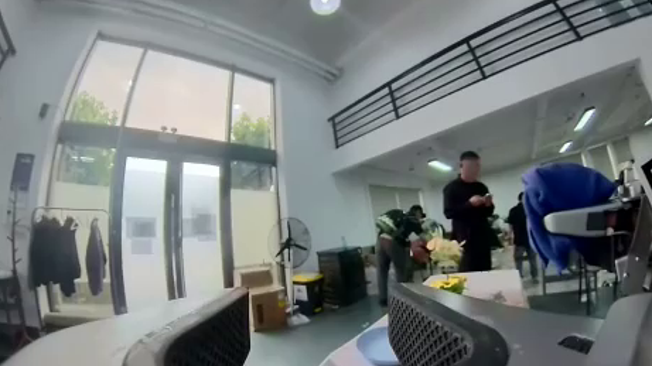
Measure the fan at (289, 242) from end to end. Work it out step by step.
Actual size ≈ 77.0 cm
Endpoints: (289, 218), (289, 267)
Size in the image = 267 − 218 = 49 px
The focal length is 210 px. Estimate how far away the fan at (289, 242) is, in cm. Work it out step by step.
Depth = focal length × actual size ÷ size in the image = 210 × 77.0 ÷ 49 = 330.0 cm
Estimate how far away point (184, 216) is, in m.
2.761
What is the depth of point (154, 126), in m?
2.679
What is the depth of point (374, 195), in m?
5.344
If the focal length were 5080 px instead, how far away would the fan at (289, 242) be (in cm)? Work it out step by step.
Depth = focal length × actual size ÷ size in the image = 5080 × 77.0 ÷ 49 = 7982.9 cm
